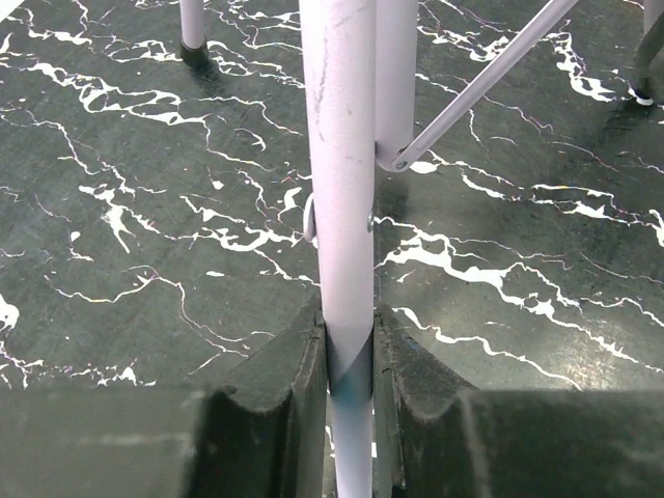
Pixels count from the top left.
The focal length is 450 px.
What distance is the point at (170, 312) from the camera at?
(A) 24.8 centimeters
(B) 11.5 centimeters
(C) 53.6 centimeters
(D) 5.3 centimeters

(A)

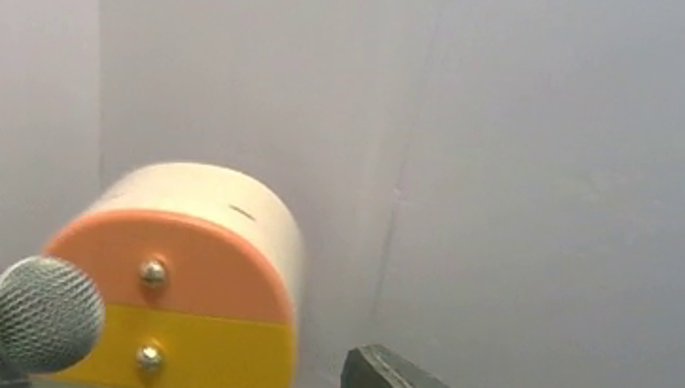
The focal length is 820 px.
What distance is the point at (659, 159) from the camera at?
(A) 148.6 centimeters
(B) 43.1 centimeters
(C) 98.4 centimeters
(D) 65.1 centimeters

(D)

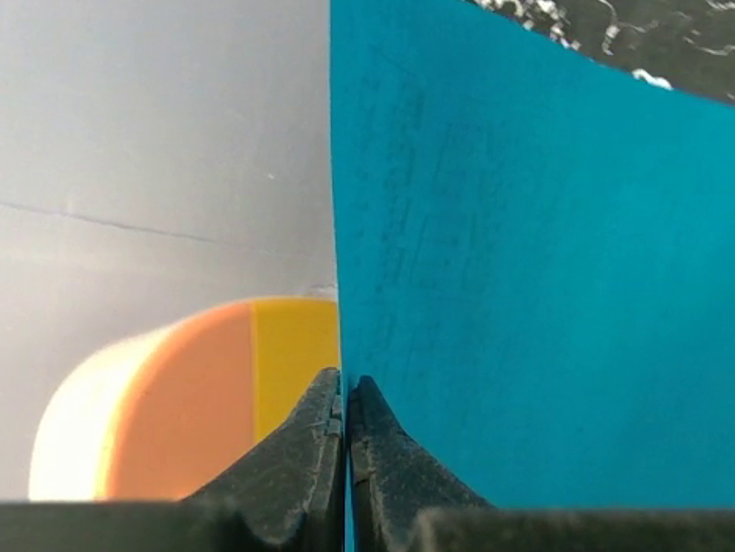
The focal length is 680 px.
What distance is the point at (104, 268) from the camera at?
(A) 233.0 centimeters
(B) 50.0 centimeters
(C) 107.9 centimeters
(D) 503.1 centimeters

(B)

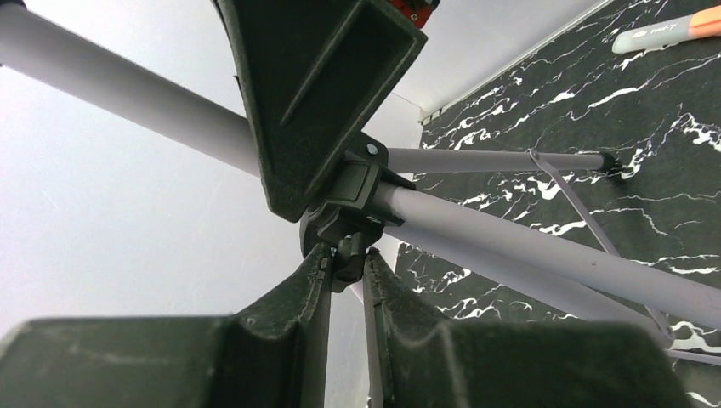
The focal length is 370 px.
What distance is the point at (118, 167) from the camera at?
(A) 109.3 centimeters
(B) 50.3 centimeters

(B)

